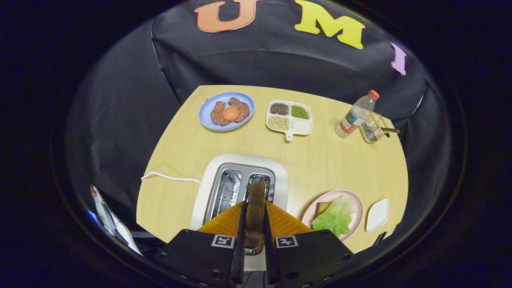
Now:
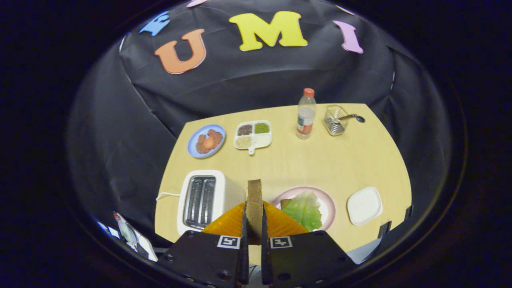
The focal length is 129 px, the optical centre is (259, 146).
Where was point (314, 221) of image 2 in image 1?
[344, 227]
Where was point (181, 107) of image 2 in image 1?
[199, 68]
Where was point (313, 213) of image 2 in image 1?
[345, 219]
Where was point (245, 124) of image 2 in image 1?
[280, 102]
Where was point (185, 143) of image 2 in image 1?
[196, 108]
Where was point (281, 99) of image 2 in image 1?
[316, 87]
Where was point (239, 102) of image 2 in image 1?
[272, 77]
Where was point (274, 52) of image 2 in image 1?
[328, 42]
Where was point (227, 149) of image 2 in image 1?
[254, 127]
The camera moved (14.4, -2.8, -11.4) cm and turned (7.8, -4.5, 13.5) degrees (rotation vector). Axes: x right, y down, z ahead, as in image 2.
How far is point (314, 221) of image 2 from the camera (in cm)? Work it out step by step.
Match in image 1: (344, 227)
Lens distortion: too large to triangulate
Estimated depth ≈ 27.2 cm
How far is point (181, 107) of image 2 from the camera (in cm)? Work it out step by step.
Match in image 1: (199, 68)
Lens distortion: too large to triangulate
Estimated depth ≈ 70.4 cm
